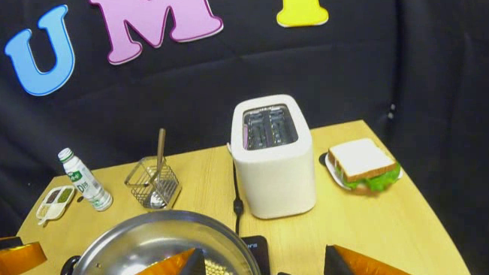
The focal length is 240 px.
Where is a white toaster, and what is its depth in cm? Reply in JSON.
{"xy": [271, 140], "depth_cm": 36.4}
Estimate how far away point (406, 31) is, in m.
0.635
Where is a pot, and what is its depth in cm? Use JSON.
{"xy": [155, 236], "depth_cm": 31.2}
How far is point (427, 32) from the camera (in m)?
0.567
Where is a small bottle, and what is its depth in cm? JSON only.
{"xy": [88, 185], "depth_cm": 47.7}
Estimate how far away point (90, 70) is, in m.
0.596
